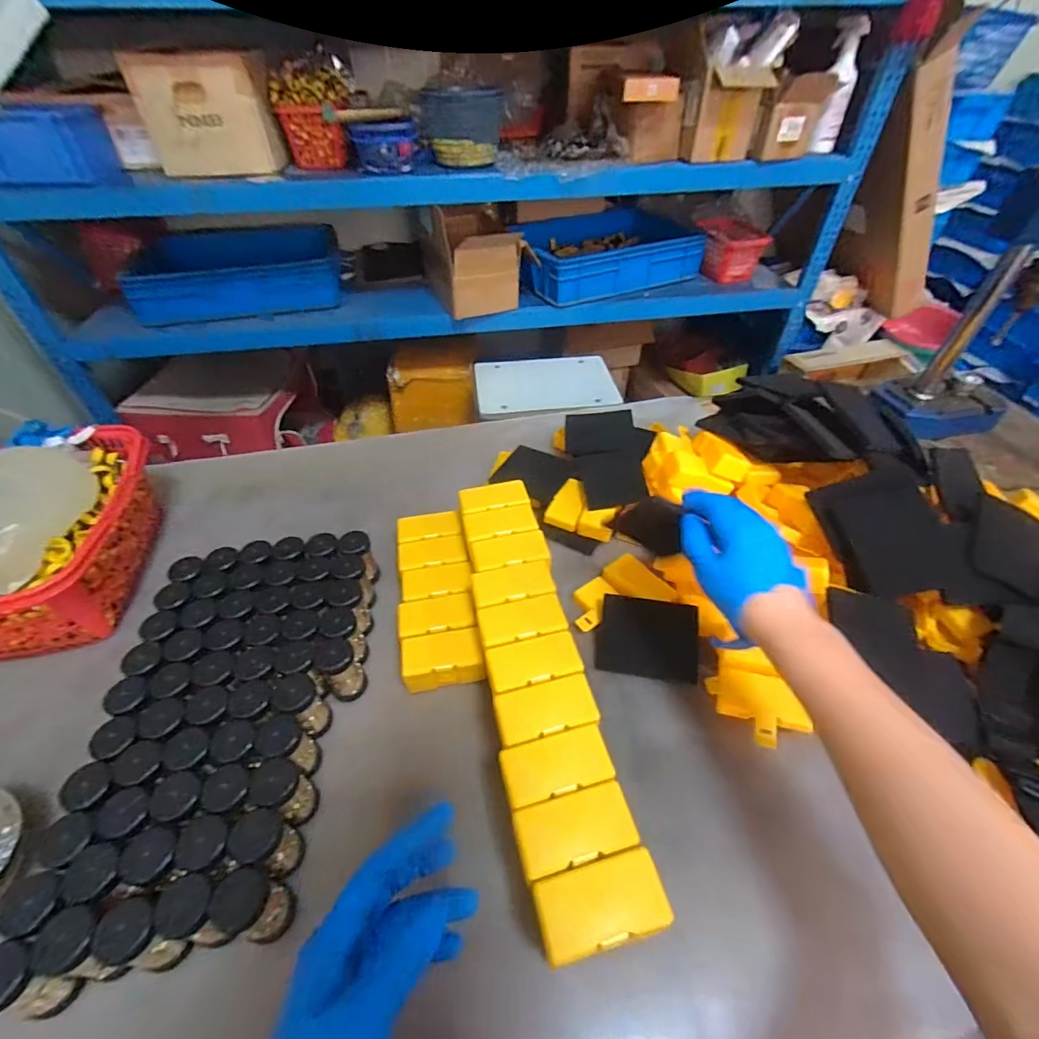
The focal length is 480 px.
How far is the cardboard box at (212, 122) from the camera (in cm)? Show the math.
Edges: (116, 54), (286, 166)
Actual size ≈ 42.7 cm
Size in the image = sqrt((286 - 116)^2 + (166 - 54)^2) = 204 px
Depth = focal length * actual size / size in the image = 480 * 42.7 / 204 = 100.5 cm
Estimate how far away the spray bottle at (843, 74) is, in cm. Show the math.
Edges: (857, 14), (824, 154)
Actual size ≈ 33.0 cm
Size in the image = sqrt((857 - 824)^2 + (154 - 14)^2) = 144 px
Depth = focal length * actual size / size in the image = 480 * 33.0 / 144 = 110.0 cm
